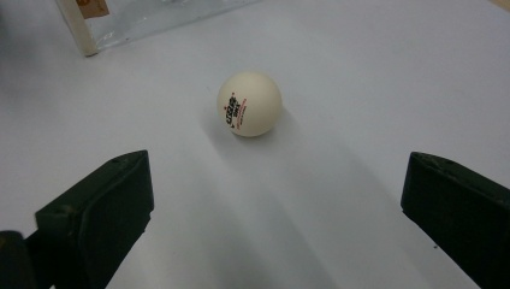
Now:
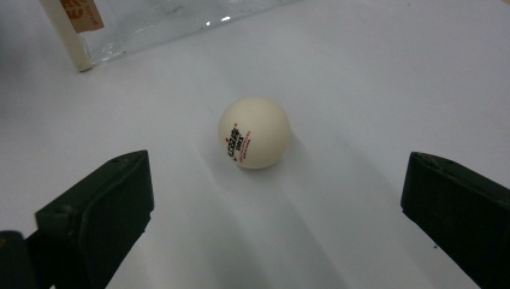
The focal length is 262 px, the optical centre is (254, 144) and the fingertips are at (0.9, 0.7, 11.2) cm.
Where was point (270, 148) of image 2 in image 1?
[263, 115]
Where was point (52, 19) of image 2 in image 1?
[61, 7]
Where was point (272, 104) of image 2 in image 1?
[265, 77]
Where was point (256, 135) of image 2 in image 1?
[251, 102]
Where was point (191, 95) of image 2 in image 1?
[191, 76]
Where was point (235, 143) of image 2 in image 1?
[232, 110]
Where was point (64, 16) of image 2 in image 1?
[73, 2]
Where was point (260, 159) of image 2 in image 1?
[255, 125]
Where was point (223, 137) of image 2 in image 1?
[221, 106]
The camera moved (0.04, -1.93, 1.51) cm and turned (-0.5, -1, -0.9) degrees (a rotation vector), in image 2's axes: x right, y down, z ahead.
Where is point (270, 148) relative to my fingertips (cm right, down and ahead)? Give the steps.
Match in image 1: (263, 115)
Lens distortion: small
Corrected for the turn = (263, 115) rotated by (0.5, 1, 0.9) degrees = (268, 113)
Shift in y = 113 - 148 = -35 px
Pixels from centre = 113 - 144 = -31 px
Depth = (focal length · move down - pixels from centre · move ahead) / shift = (262 · (-1.93) - (-31) · 1.51) / (-35) = (-505.66 - (-46.81)) / (-35) = -458.85 / (-35) = 13.1 cm
Right of the camera = (x - centre x) · depth / focal length = (270 - 254) · 13.1 / 262 = 0.8 cm
Down from the camera = (y - centre y) · depth / focal length = (148 - 144) · 13.1 / 262 = 0.2 cm
From the fingertips = (right, down, depth) - fingertips = (0.8, 0.2, 13.1) - (0.9, 0.7, 11.2) = (-0.1, -0.5, 1.9) cm
Would the fingertips close on that exact spot? no
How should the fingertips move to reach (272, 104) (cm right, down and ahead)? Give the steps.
Match in image 1: (265, 77)
Lens distortion: small
Corrected for the turn = (265, 77) rotated by (0.5, 1, 0.9) degrees = (271, 75)
Shift in y = 75 - 104 = -29 px
Pixels from centre = 75 - 144 = -69 px
Depth = (focal length · move down - pixels from centre · move ahead) / shift = (262 · (-1.93) - (-69) · 1.51) / (-29) = (-505.66 - (-104.19)) / (-29) = -401.47 / (-29) = 13.8 cm
Right of the camera = (x - centre x) · depth / focal length = (272 - 254) · 13.8 / 262 = 0.9 cm
Down from the camera = (y - centre y) · depth / focal length = (104 - 144) · 13.8 / 262 = -2.1 cm
From the fingertips = (right, down, depth) - fingertips = (0.9, -2.1, 13.8) - (0.9, 0.7, 11.2) = (0.0, -2.8, 2.6) cm
Would the fingertips close on that exact spot? no
